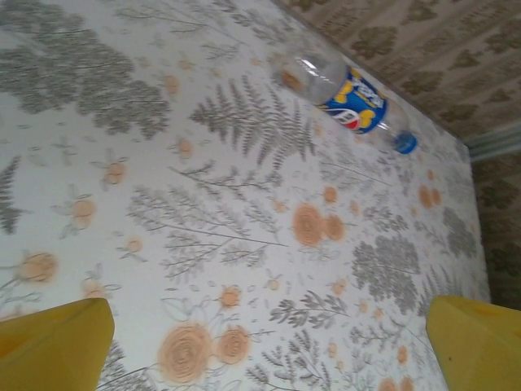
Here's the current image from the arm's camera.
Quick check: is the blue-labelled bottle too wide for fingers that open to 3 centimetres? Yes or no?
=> Yes.
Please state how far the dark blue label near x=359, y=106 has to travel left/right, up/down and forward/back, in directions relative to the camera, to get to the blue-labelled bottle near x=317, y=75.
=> Left: 5.1 centimetres, up: 2.8 centimetres and back: 2.0 centimetres.
